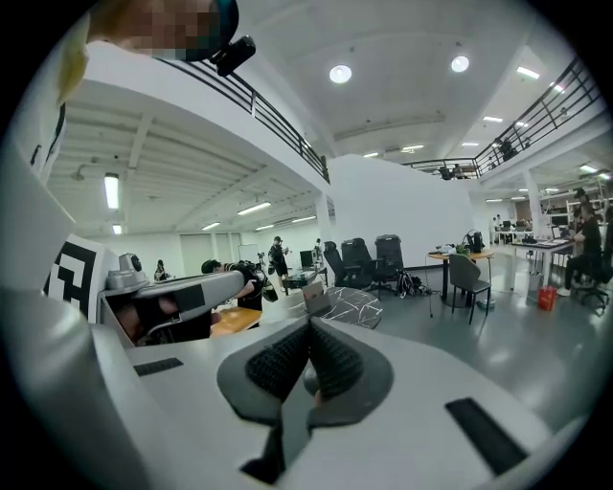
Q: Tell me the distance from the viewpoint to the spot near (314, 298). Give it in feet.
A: about 3.2 feet
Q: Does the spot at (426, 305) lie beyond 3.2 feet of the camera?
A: yep
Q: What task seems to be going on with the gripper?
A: Holding a small object between its jaws
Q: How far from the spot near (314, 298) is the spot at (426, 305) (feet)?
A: about 7.0 feet
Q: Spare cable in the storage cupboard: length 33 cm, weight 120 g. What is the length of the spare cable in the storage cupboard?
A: 33 cm
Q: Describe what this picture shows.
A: A fisheye view past a gripper's dark jaws shows a large white indoor workspace with chairs, desks, several people and a railed upper level.
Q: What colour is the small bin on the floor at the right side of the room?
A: The bin on the floor is red.
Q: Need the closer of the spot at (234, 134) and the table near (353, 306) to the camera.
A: the table near (353, 306)
